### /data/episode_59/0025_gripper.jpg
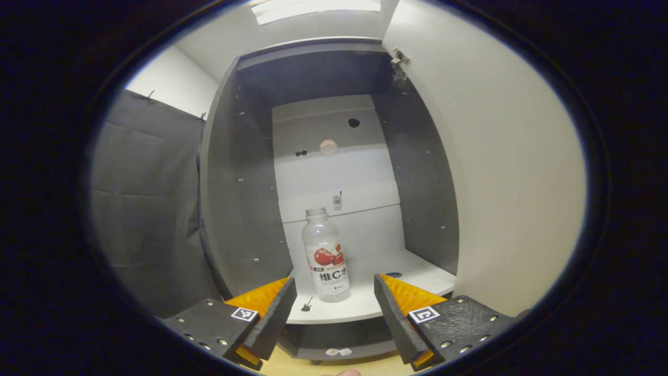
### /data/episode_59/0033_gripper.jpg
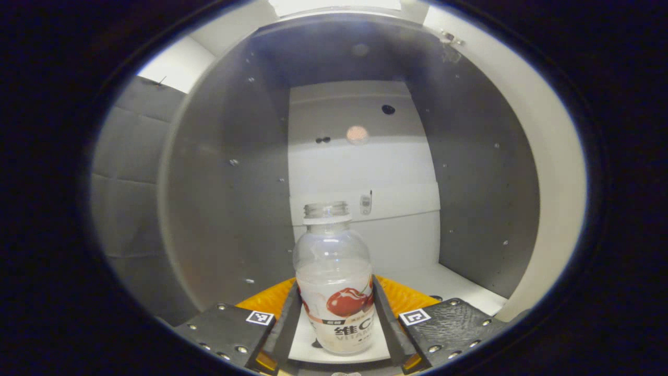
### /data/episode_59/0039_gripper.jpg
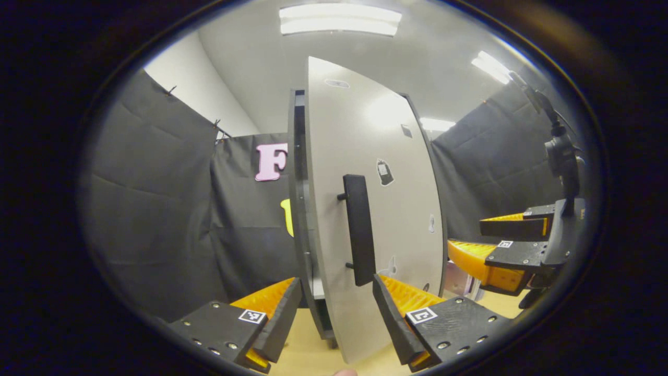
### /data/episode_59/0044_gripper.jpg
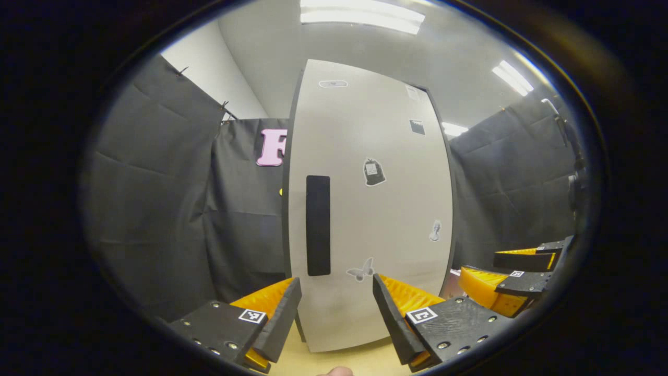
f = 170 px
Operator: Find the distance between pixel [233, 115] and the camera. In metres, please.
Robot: 1.190 m
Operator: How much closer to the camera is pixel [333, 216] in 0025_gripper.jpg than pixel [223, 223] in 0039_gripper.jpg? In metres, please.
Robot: 0.393 m
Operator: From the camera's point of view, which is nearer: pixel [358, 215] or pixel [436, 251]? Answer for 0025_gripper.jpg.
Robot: pixel [436, 251]
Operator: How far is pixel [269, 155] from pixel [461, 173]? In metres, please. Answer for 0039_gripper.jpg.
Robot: 1.488 m
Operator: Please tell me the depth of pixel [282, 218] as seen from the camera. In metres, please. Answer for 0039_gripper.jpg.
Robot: 1.012 m
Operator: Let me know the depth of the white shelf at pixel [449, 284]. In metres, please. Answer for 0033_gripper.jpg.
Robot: 0.233 m
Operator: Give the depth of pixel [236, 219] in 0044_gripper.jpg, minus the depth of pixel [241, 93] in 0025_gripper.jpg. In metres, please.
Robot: 0.604 m
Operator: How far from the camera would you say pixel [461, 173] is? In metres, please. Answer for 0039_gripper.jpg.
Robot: 0.988 m
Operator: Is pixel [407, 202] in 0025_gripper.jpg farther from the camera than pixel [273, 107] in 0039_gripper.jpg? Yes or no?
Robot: no
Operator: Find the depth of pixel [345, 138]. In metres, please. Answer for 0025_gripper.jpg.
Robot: 0.509 m
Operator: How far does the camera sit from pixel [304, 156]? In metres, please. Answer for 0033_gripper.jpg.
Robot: 0.403 m
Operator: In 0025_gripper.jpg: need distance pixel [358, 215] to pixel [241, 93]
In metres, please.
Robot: 0.494 m
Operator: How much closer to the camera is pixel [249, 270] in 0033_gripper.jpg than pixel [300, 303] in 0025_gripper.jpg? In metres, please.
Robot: 0.095 m
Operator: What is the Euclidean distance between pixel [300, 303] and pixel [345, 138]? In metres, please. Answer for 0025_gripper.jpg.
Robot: 0.525 m
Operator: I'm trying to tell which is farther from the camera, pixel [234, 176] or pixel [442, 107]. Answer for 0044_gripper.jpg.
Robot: pixel [442, 107]
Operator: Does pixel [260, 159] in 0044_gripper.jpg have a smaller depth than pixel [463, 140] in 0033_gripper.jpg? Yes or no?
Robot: no
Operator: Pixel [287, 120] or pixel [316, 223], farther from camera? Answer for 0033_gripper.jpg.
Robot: pixel [287, 120]
